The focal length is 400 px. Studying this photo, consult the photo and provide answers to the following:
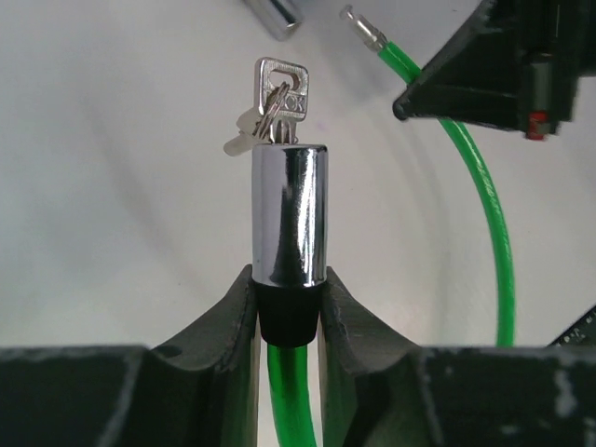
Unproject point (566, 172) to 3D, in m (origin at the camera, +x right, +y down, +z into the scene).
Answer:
(0.262, -0.049, 0.388)

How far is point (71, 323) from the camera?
9.43 inches

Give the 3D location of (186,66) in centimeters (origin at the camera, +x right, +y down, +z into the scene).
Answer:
(-7.9, -11.1, 28.3)

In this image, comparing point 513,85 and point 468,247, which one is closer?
point 513,85

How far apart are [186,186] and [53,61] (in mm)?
115

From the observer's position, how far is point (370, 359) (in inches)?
2.59

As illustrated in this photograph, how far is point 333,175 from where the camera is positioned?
308mm

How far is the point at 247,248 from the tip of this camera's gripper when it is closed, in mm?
135

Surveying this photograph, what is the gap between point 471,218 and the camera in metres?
0.345

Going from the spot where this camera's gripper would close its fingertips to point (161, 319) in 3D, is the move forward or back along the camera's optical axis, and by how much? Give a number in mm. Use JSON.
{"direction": "forward", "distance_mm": 107}

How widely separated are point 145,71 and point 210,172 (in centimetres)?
8.2

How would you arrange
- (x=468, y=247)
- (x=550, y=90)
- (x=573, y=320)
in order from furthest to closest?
(x=573, y=320), (x=468, y=247), (x=550, y=90)

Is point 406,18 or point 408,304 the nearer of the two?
point 408,304

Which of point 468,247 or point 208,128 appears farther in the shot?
point 468,247

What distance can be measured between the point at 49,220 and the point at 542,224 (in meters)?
0.400

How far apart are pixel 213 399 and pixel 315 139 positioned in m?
0.265

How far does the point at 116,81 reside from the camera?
26.6 centimetres

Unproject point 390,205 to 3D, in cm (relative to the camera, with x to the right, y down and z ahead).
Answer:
(7.4, -1.5, 32.1)

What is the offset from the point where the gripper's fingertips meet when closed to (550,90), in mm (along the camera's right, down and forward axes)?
(124, -82, 43)

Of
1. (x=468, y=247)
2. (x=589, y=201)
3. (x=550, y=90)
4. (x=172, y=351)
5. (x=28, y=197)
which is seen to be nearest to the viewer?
(x=172, y=351)

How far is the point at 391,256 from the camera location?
31.5 centimetres

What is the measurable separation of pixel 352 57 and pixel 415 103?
0.096 m

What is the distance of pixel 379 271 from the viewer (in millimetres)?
310

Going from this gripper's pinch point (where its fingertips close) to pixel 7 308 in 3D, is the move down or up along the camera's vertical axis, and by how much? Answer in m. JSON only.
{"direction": "down", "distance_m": 0.031}

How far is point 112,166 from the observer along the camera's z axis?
259 millimetres

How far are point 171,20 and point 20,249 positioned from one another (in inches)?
7.23

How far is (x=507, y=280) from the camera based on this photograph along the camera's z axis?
1.070 feet
